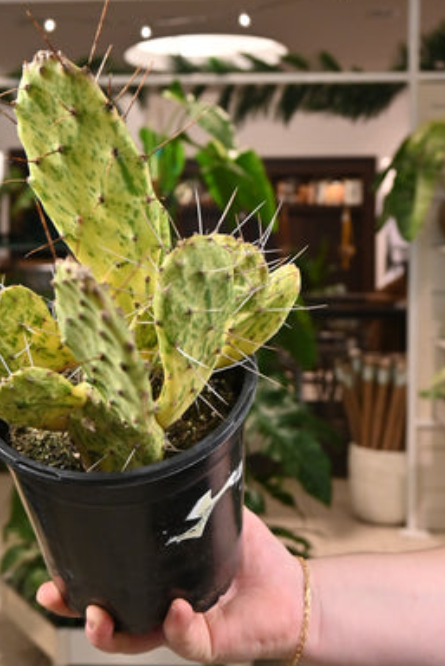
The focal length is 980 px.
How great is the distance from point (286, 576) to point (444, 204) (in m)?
3.76

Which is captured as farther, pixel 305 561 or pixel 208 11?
pixel 208 11

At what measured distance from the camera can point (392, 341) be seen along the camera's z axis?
6344 mm

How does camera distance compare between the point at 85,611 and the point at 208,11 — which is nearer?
the point at 85,611

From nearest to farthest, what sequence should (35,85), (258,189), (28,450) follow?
1. (35,85)
2. (28,450)
3. (258,189)

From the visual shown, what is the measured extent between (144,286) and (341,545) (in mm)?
3958

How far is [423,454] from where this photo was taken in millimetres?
4766

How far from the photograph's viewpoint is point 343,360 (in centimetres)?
601

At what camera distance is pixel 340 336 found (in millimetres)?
6718

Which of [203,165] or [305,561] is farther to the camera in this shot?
[203,165]

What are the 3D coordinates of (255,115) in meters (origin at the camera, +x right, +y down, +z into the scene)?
(0.15, -1.02, 4.55)

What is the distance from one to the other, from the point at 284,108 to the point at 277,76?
18 centimetres

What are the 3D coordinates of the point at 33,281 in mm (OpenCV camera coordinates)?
(-1171, -323, 5969)

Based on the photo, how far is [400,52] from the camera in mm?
4708

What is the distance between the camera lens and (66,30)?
586 cm

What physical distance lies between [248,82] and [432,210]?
1.08 m

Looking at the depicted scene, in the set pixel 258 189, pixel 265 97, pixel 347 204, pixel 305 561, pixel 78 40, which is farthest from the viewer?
pixel 347 204

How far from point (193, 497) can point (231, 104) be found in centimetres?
403

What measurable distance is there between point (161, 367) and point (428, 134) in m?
3.82

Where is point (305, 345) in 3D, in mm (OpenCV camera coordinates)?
(218, 30, 2625)

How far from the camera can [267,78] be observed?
174 inches

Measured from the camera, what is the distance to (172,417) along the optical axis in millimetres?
660

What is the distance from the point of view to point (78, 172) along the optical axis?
573 millimetres
